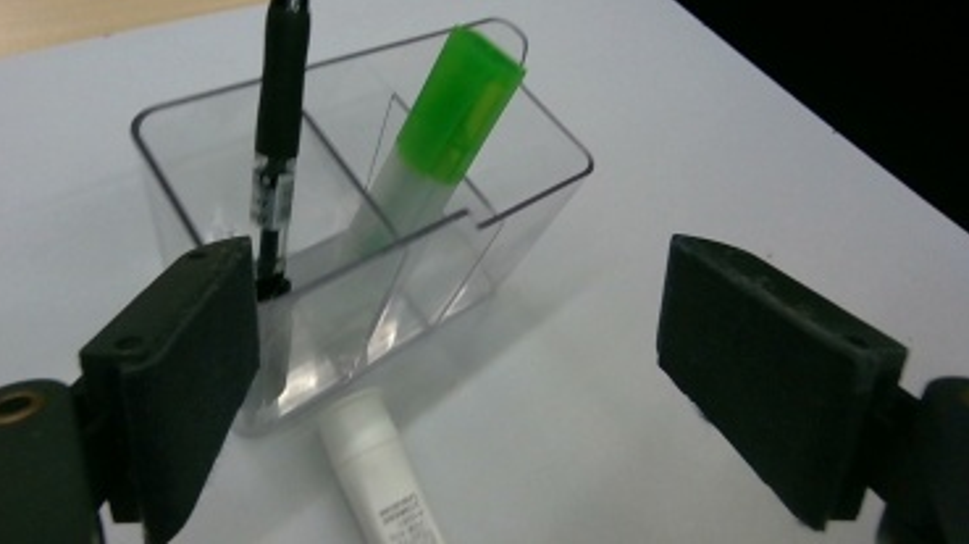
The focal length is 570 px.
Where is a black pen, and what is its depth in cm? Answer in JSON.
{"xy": [282, 98], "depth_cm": 14.5}
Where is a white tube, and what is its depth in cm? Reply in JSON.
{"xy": [384, 495], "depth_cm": 17.6}
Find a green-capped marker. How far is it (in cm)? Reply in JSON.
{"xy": [450, 111], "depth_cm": 16.0}
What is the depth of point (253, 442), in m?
0.196
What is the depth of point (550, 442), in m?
0.222
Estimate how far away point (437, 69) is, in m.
0.159
